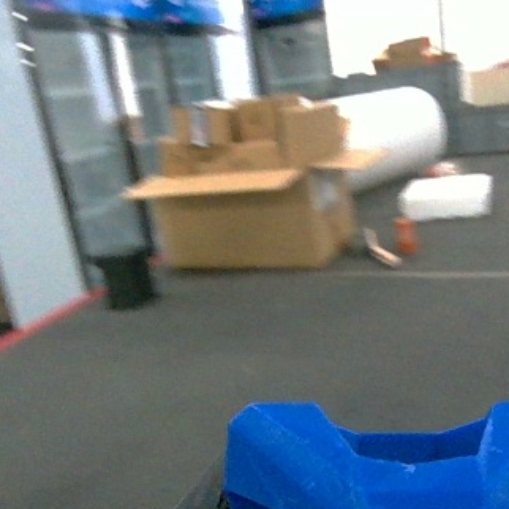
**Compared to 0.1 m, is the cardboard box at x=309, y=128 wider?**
yep

